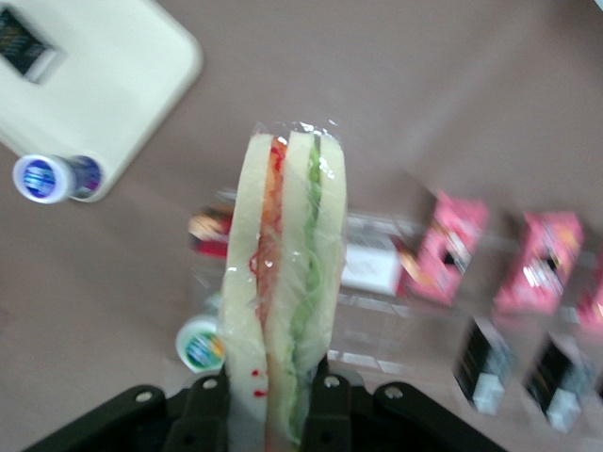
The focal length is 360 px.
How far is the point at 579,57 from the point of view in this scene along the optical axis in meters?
0.431

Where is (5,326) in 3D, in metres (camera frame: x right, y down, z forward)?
(-0.454, 0.151, 0.543)

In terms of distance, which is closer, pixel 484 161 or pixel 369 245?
pixel 369 245

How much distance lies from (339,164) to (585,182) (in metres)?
0.465

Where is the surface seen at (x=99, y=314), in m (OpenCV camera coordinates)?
(-0.304, 0.131, 0.531)

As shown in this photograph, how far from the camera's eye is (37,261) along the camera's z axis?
1.704ft

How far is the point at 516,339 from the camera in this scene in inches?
19.64

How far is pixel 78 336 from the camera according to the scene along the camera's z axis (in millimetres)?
540

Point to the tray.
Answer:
(105,67)

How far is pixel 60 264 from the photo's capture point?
1.701 feet

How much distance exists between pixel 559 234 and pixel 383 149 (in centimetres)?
22.3

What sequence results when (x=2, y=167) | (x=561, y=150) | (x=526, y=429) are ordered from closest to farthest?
(x=561, y=150), (x=2, y=167), (x=526, y=429)

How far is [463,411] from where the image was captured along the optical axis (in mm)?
527

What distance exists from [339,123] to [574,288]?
383 millimetres

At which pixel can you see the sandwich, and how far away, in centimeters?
(285, 272), 12.6 centimeters

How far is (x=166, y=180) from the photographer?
0.486m

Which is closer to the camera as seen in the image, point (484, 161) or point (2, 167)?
point (484, 161)

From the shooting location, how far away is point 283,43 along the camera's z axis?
445 millimetres

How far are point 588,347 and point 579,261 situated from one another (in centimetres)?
12.4
